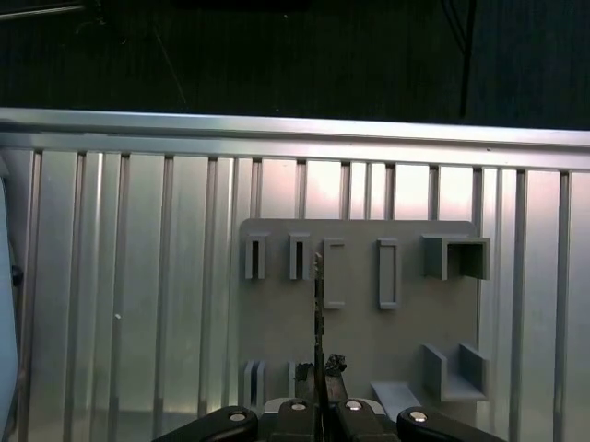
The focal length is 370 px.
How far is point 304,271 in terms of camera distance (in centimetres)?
29.3

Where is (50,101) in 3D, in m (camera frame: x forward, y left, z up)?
(1.103, 0.743, 0.380)

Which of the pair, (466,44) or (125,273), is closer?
(125,273)

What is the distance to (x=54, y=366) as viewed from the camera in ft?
1.046

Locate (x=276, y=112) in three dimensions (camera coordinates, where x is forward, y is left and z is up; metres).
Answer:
(1.109, 0.054, 0.344)

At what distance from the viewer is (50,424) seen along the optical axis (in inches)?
12.55

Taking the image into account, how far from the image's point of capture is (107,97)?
3.624 ft

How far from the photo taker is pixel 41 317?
0.319 metres

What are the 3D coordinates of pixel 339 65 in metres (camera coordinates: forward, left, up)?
(1.119, -0.141, 0.493)

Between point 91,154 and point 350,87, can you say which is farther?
point 350,87

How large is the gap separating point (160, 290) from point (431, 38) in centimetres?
116.8

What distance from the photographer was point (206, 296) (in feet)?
1.050

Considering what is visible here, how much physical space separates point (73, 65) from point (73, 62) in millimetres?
11

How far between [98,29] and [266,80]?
0.541 m

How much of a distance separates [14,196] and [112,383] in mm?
186

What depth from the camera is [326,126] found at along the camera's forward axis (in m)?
0.322

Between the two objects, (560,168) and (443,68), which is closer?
(560,168)

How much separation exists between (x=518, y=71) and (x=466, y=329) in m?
1.146

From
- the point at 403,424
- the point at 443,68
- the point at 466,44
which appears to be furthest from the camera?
the point at 443,68

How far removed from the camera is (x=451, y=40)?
1.129 metres

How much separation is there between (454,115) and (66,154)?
109.2 cm

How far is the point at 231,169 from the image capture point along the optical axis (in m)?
0.324

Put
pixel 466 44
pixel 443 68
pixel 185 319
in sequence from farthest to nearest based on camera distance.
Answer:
pixel 443 68 > pixel 466 44 > pixel 185 319
